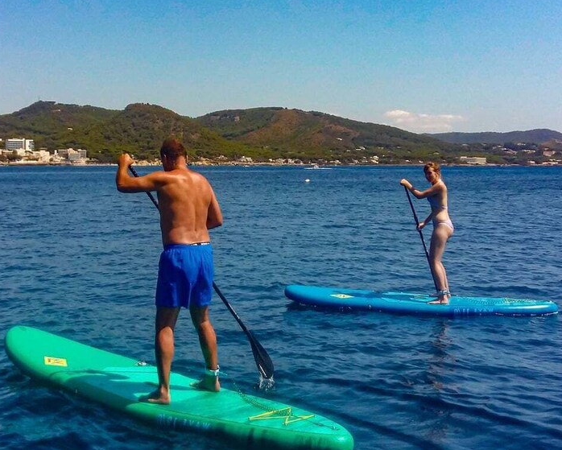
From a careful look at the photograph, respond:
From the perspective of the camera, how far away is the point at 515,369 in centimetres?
920

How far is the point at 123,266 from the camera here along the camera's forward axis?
18339 millimetres

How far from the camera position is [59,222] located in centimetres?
3163

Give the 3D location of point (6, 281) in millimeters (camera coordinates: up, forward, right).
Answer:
(-1404, 15837, -6847)

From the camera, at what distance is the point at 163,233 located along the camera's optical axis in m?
6.69

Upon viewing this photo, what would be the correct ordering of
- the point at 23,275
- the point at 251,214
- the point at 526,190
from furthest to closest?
the point at 526,190 > the point at 251,214 > the point at 23,275

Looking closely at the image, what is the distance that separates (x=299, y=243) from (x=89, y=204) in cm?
2581

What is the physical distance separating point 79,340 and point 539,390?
7.19 meters

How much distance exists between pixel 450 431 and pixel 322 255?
1358cm

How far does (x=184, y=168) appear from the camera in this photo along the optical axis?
22.4 ft

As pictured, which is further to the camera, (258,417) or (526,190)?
(526,190)

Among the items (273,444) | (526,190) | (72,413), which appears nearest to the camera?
(273,444)

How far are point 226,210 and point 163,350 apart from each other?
35075 mm

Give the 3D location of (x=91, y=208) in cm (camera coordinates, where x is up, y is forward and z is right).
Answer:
(105, 4133, -1232)

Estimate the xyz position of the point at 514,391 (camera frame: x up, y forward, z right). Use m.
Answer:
(-2.18, 8.34, 3.05)

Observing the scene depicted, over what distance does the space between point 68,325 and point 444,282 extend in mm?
7082

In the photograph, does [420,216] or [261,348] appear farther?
[420,216]

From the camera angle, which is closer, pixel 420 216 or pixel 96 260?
pixel 96 260

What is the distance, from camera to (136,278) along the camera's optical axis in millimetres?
16388

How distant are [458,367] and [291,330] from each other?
123 inches

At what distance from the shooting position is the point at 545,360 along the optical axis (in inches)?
379

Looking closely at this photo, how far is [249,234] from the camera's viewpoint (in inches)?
1060

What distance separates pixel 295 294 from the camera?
12932 mm
